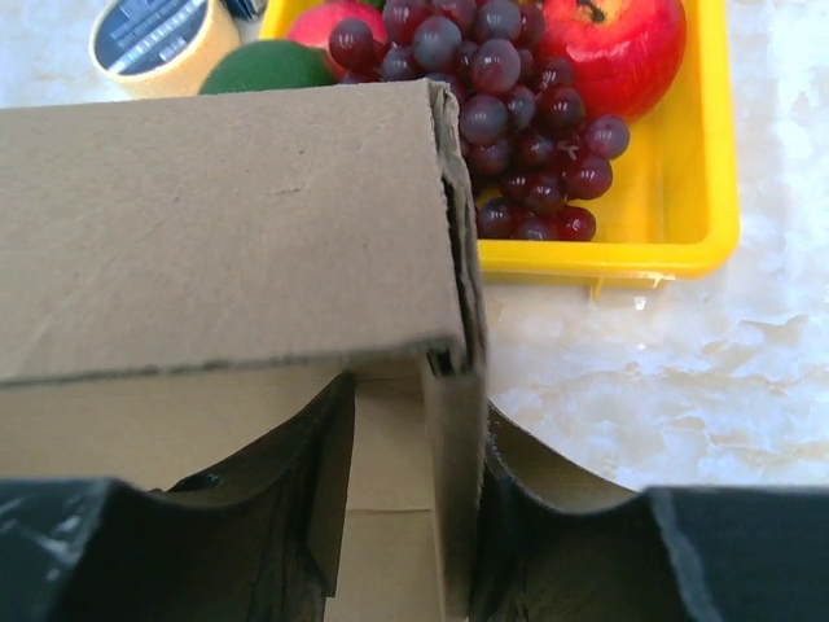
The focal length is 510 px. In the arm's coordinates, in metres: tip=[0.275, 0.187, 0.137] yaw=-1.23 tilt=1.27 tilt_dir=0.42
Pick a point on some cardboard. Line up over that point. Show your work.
Cardboard: pixel (211, 253)
Spot straight below the gripper: (401, 384)
Error right in the image ≈ -0.009 m
Error up in the image ≈ 0.001 m
Image right, in the arm's axes = (cos(yaw), sin(yaw)) = (cos(-1.23), sin(-1.23)) = (0.334, -0.942)
Image up, in the arm's axes = (-sin(yaw), cos(yaw)) = (0.942, 0.334)
Move = error right · image right + error up · image up = -0.009 · (0.334, -0.942) + 0.001 · (0.942, 0.334) = (-0.002, 0.009) m
New position = tip + move = (0.275, 0.187) + (-0.002, 0.009) = (0.273, 0.196) m
Distance to move = √((-0.002)² + 0.009²) = 0.009 m
Lined up before moving (within 0.02 m)? 0.009 < 0.02, so yes
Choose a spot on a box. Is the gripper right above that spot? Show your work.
Box: pixel (669, 213)
Spot straight below the gripper: (401, 384)
Error right in the image ≈ 0.113 m
Error up in the image ≈ 0.109 m
Image right, in the arm's axes = (cos(yaw), sin(yaw)) = (cos(-1.23), sin(-1.23)) = (0.334, -0.942)
Image up, in the arm's axes = (-sin(yaw), cos(yaw)) = (0.942, 0.334)
Move = error right · image right + error up · image up = 0.113 · (0.334, -0.942) + 0.109 · (0.942, 0.334) = (0.140, -0.070) m
New position = tip + move = (0.275, 0.187) + (0.140, -0.070) = (0.415, 0.117) m
Distance to move = √(0.140² + (-0.070)²) = 0.157 m
Lined up (within 0.02 m)? 0.157 ≥ 0.02, so no
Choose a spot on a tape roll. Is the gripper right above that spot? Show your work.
Tape roll: pixel (157, 48)
Spot straight below the gripper: (401, 384)
Error right in the image ≈ -0.198 m
Error up in the image ≈ 0.270 m
Image right, in the arm's axes = (cos(yaw), sin(yaw)) = (cos(-1.23), sin(-1.23)) = (0.334, -0.942)
Image up, in the arm's axes = (-sin(yaw), cos(yaw)) = (0.942, 0.334)
Move = error right · image right + error up · image up = -0.198 · (0.334, -0.942) + 0.270 · (0.942, 0.334) = (0.188, 0.277) m
New position = tip + move = (0.275, 0.187) + (0.188, 0.277) = (0.463, 0.464) m
Distance to move = √(0.188² + 0.277²) = 0.335 m
Lined up (within 0.02 m)? 0.335 ≥ 0.02, so no
